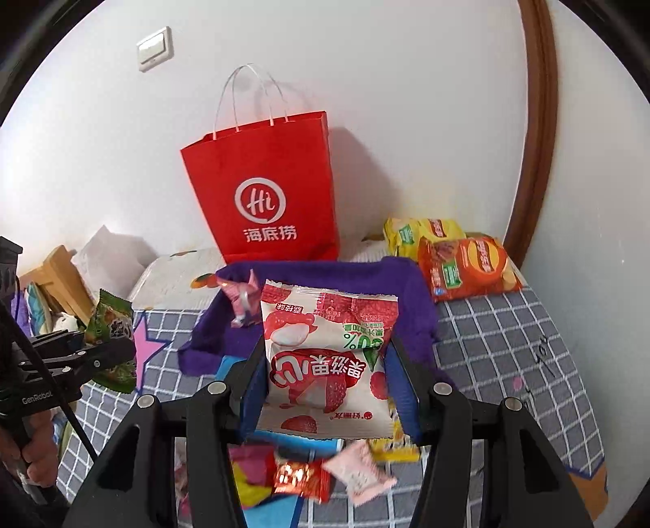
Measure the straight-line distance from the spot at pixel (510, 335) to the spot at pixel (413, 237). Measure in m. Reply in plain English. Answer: Straight-line distance, the spot at pixel (510, 335) to the spot at pixel (413, 237): 0.247 m.
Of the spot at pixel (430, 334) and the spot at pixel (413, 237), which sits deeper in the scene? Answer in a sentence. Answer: For the spot at pixel (430, 334) versus the spot at pixel (413, 237), the deeper object is the spot at pixel (413, 237).
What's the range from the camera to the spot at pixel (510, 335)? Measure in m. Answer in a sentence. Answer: The camera sees the spot at pixel (510, 335) at a depth of 0.312 m.
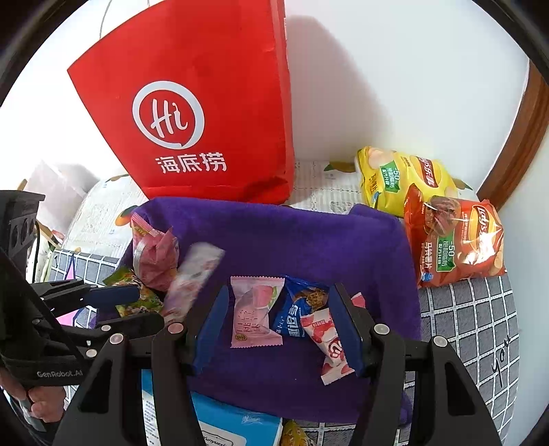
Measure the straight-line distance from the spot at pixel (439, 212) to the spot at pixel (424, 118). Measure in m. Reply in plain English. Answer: Straight-line distance, the spot at pixel (439, 212) to the spot at pixel (424, 118): 0.180 m.
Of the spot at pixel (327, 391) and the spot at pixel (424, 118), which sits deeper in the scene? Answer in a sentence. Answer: For the spot at pixel (327, 391) versus the spot at pixel (424, 118), the deeper object is the spot at pixel (424, 118).
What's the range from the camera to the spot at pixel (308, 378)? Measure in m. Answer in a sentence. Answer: The camera sees the spot at pixel (308, 378) at a depth of 0.166 m.
